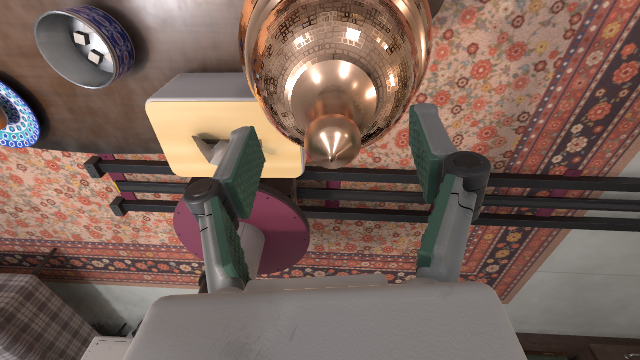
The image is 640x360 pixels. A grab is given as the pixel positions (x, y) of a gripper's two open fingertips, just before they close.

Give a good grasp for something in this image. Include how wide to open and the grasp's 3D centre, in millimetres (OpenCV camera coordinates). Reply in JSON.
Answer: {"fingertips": [[109, 57], [140, 78]], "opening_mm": 47, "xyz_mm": [-301, -172, 444]}

